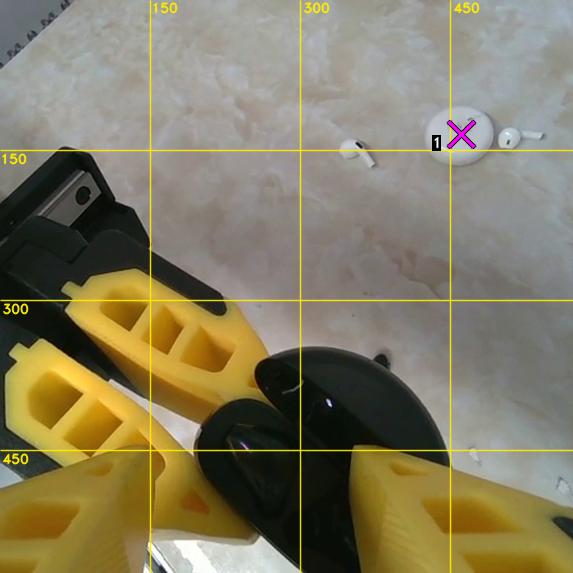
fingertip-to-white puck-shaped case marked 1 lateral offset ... right by 6.4 inches
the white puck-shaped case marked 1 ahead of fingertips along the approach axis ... 11.9 inches
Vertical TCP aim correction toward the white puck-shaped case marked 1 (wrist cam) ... up
